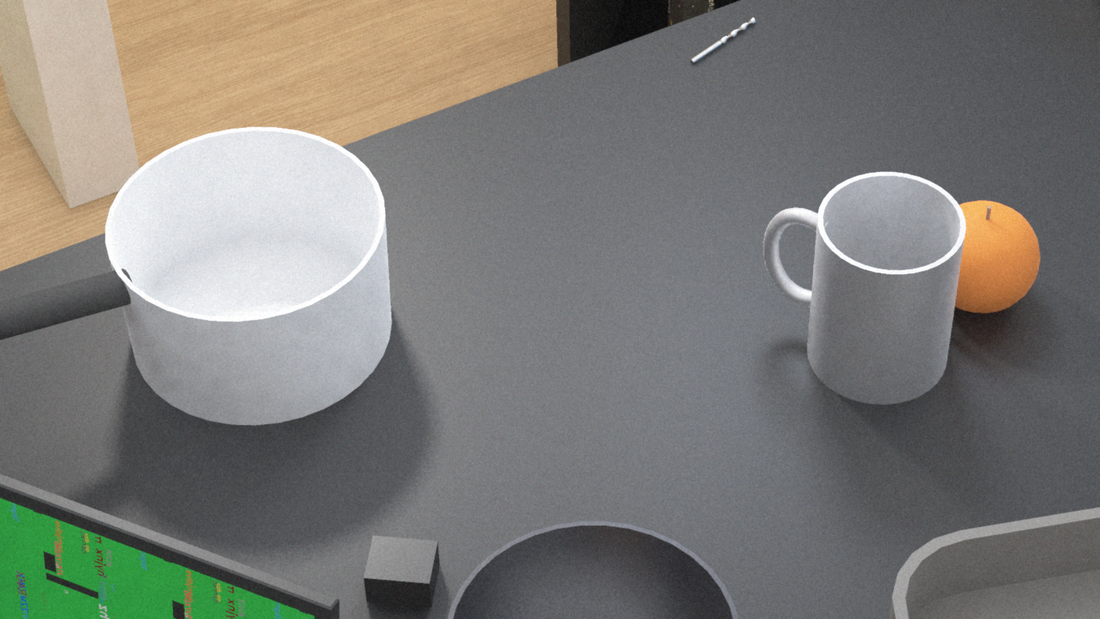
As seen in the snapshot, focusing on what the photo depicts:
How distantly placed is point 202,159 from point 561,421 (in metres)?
0.285

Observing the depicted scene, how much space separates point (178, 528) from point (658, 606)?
291 mm

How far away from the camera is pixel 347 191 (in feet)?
5.023

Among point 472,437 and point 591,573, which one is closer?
point 591,573

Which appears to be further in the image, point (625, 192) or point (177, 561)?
point (625, 192)

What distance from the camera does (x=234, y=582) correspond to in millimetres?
1163

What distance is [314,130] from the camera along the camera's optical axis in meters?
3.088

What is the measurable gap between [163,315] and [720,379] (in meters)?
0.344

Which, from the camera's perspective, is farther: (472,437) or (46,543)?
(472,437)

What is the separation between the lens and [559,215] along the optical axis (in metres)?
1.603

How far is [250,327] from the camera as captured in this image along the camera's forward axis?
4.644 feet

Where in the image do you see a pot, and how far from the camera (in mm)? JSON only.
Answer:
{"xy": [240, 260], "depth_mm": 1575}

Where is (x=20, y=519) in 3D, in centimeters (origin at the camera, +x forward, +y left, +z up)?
(120.7, 26.5, -10.5)

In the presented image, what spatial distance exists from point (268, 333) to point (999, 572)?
1.458ft

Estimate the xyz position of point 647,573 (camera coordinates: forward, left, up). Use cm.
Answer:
(136.1, -5.5, -14.9)

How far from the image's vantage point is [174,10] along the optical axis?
3.262 m

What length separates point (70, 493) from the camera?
1.445 metres

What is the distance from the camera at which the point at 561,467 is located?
1.451 meters
